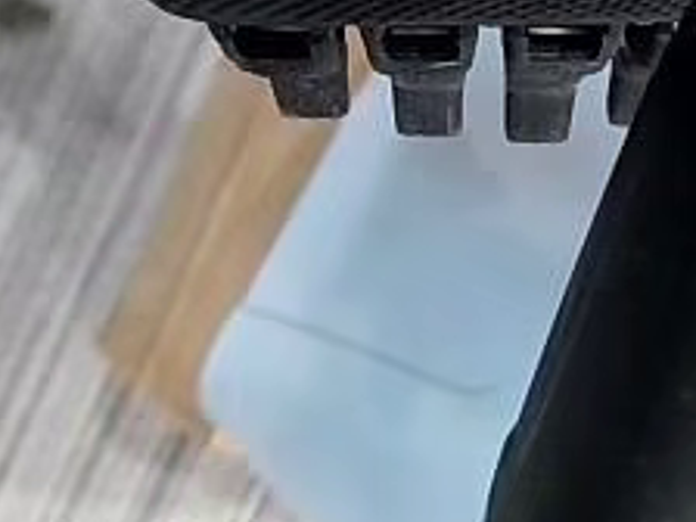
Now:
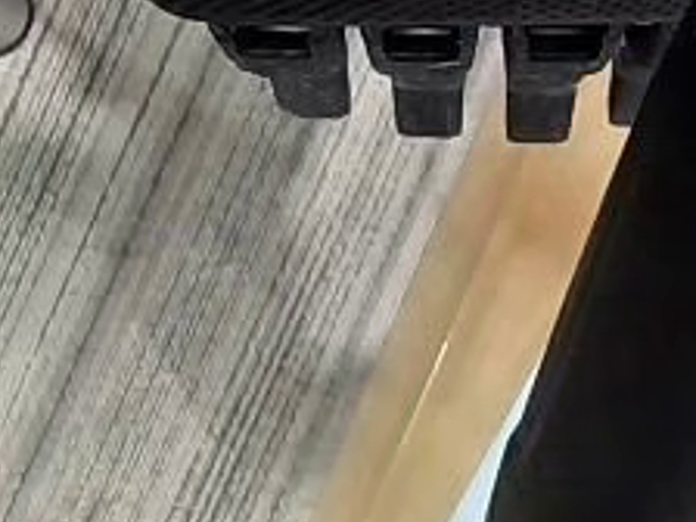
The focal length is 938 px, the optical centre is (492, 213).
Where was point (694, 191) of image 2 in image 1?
on the gripper
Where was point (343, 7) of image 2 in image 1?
on the gripper
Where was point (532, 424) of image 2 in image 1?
on the gripper
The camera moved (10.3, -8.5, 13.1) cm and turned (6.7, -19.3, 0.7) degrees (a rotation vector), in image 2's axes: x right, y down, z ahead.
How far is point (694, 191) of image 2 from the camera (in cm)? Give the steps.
Match in image 1: it moves with the camera, so can't triangulate
Estimated depth ≈ 6.6 cm
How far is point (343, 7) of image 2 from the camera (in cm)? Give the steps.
Match in image 1: it moves with the camera, so can't triangulate
Estimated depth ≈ 10.0 cm
